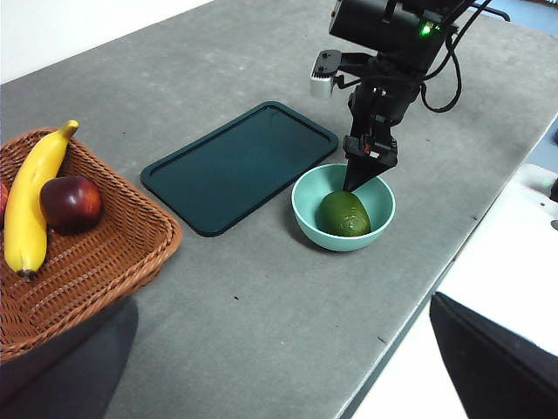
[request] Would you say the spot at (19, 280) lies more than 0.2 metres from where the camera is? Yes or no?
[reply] Yes.
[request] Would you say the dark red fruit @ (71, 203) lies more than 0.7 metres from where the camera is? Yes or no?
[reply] No.
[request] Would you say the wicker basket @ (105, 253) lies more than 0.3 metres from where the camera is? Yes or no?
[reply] Yes.
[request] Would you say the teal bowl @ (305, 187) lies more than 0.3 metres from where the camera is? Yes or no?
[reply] Yes.
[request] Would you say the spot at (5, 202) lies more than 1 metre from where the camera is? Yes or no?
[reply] No.
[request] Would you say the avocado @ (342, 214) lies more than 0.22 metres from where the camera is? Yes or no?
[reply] Yes.
